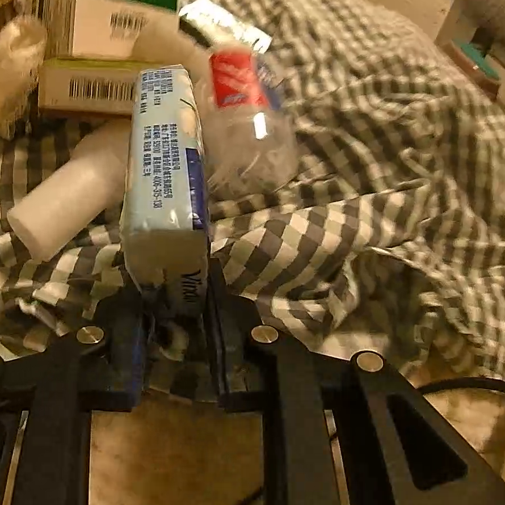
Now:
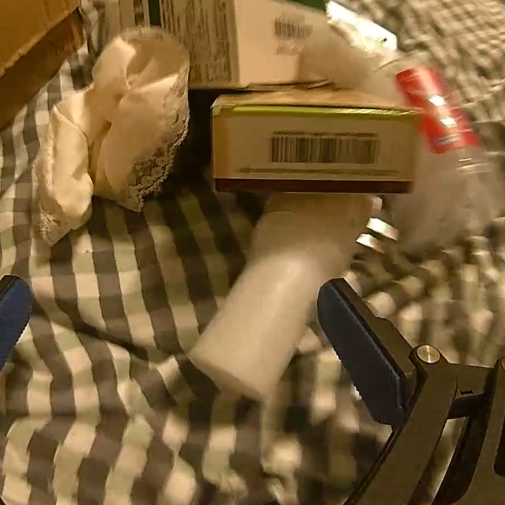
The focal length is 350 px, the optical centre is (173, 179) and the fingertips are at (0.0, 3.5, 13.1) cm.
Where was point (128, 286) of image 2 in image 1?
out of view
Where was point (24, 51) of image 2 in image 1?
out of view
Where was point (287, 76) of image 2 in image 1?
[121, 53]
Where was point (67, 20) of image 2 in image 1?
[1, 10]
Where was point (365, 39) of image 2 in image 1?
[234, 39]
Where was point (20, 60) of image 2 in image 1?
out of view
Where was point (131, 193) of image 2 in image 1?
[4, 125]
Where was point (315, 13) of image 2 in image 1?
[162, 12]
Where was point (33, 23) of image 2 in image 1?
out of view
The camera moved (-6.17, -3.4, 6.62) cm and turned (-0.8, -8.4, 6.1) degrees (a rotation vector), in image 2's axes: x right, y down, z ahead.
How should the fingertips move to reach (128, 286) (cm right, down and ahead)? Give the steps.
Same point in image 1: out of view, so can't triangulate
Estimated depth ~ 14.1 cm
Right of the camera ~ -1.9 cm
Down from the camera ~ 4.5 cm
From the fingertips = (right, down, depth) - fingertips = (-1.9, 4.5, 14.1) - (0.0, 3.5, 13.1) = (-1.9, 1.0, 1.0) cm
Would the fingertips close on that exact spot? maybe
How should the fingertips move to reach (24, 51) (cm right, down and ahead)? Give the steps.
Same point in image 1: out of view, so can't triangulate
Estimated depth ~ 19.7 cm
Right of the camera ~ -9.5 cm
Down from the camera ~ -8.1 cm
From the fingertips = (right, down, depth) - fingertips = (-9.5, -8.1, 19.7) - (0.0, 3.5, 13.1) = (-9.5, -11.6, 6.6) cm
Would the fingertips close on that exact spot? no
